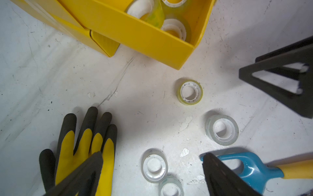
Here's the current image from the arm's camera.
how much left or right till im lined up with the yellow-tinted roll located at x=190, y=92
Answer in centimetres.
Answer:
right 6.8 centimetres
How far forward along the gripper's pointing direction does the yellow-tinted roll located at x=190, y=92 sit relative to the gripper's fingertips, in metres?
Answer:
approximately 0.126 metres
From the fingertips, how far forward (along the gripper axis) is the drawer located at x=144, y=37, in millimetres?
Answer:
approximately 54 millimetres
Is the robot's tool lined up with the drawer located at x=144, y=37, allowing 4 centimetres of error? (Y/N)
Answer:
N
